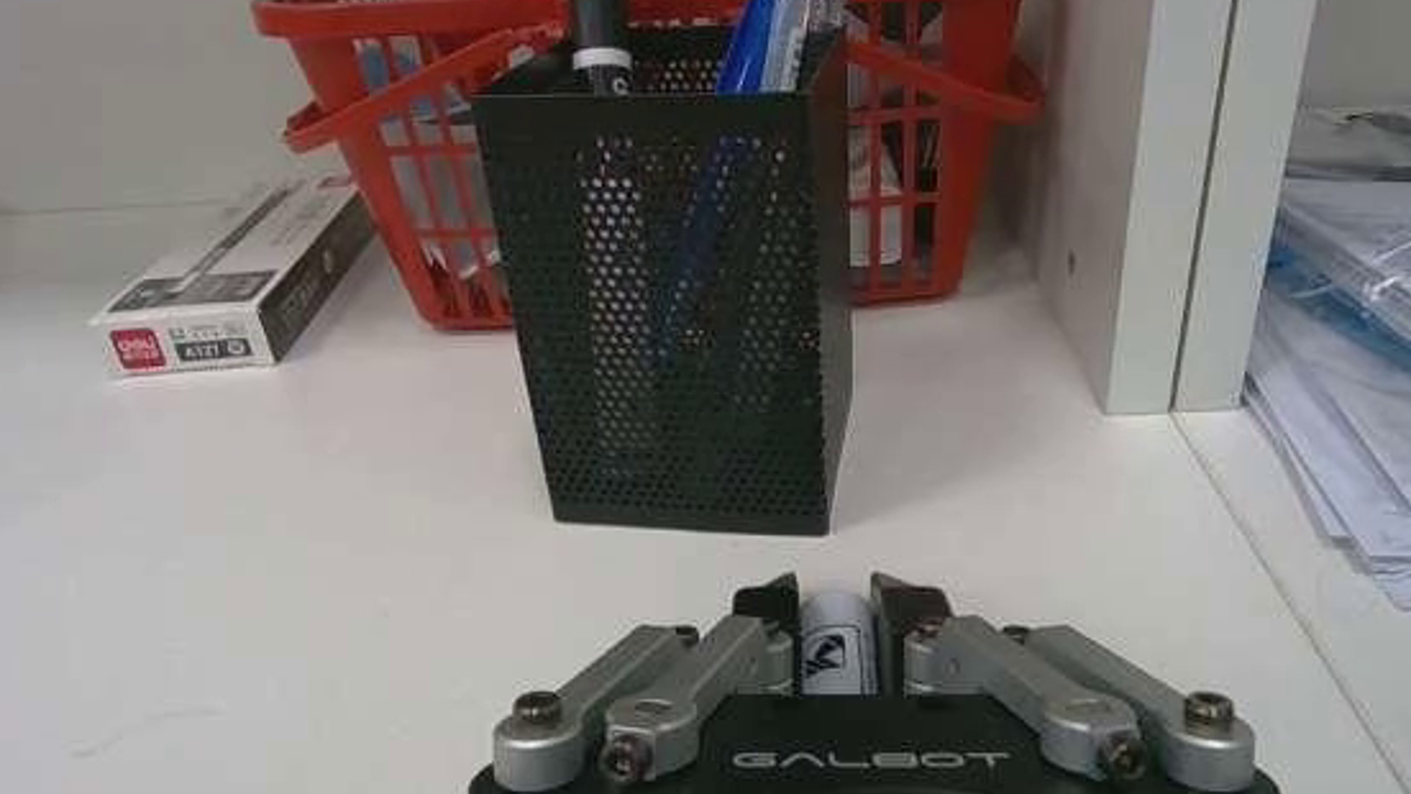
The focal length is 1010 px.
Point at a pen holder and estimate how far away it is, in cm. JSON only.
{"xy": [672, 216], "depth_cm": 21.2}
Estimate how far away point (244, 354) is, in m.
0.342
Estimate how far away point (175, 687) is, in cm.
21.7
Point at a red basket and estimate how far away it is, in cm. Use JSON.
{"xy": [398, 32], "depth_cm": 28.3}
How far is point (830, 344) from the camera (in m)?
0.242
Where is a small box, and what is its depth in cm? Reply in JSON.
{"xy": [231, 295], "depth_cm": 34.3}
